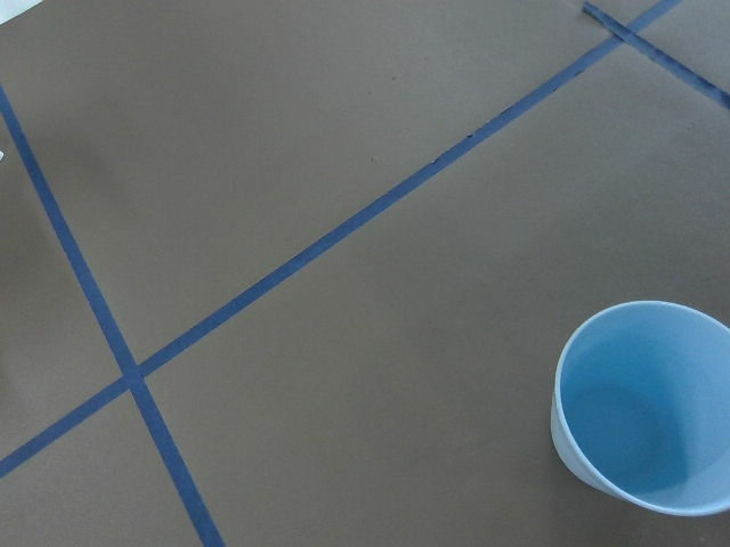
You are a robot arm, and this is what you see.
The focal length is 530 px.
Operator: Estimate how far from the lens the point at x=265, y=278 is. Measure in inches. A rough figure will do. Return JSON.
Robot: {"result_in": 13}
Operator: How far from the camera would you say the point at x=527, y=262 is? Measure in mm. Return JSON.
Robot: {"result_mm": 311}
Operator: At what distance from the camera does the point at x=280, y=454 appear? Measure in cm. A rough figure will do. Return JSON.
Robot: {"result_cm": 29}
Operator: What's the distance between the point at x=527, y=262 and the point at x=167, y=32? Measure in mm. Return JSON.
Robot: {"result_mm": 359}
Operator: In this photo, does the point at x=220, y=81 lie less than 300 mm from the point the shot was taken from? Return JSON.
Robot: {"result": false}
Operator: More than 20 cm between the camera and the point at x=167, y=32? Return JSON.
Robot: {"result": true}
